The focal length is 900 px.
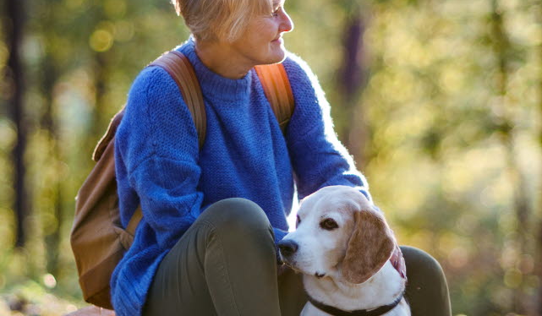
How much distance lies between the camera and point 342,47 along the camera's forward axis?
829 inches

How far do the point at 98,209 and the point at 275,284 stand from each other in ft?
3.41

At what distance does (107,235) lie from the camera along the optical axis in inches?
154

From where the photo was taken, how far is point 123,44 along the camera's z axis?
20.2 metres

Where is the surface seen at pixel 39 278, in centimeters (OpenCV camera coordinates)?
(-345, 179, 1321)

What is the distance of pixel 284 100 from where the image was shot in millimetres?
4028

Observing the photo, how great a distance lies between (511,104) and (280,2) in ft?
35.7

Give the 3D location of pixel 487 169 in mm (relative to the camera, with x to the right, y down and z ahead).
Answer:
(5468, 294, 22724)

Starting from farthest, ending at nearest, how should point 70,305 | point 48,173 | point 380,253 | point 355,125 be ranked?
point 48,173 > point 355,125 > point 70,305 > point 380,253

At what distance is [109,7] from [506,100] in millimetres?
9182

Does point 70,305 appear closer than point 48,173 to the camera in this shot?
Yes

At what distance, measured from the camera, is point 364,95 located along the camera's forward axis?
2020cm

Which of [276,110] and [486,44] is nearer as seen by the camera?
[276,110]

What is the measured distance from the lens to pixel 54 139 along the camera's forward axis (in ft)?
73.6

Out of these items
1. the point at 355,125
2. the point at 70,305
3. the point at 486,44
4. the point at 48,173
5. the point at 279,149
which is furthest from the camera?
the point at 48,173

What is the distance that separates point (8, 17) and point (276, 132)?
12281 mm

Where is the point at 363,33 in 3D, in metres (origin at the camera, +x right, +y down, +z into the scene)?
(2.08, -2.81, 20.46)

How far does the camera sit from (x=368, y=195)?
12.3ft

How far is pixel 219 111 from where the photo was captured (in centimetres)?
380

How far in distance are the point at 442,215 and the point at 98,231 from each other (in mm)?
18723

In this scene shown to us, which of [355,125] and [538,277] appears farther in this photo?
[355,125]

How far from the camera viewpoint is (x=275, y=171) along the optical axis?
389 centimetres

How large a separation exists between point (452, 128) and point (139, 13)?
7.76 metres
